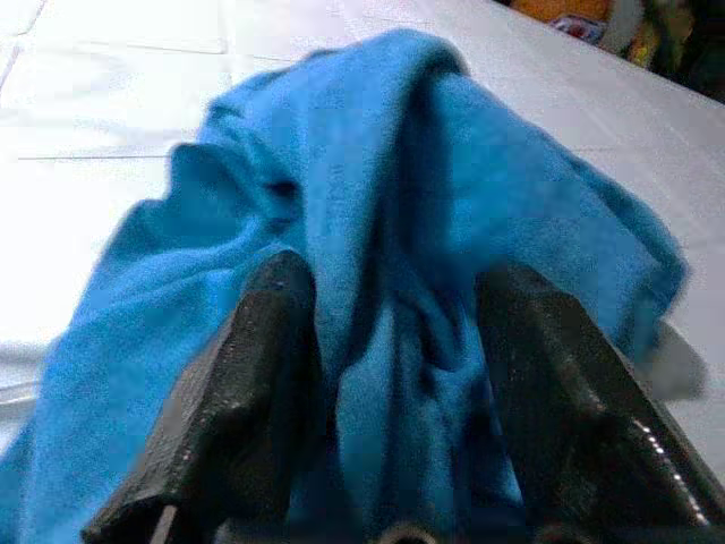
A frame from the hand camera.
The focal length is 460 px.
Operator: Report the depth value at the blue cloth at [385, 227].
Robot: 9.5 cm
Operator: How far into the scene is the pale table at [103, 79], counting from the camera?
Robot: 24.5 cm
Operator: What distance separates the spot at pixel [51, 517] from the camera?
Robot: 8.3 cm
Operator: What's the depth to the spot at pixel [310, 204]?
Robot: 9.6 cm
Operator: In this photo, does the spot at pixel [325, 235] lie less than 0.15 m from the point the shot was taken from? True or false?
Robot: true
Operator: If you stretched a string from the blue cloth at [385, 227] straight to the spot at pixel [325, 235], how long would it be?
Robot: 1.3 cm
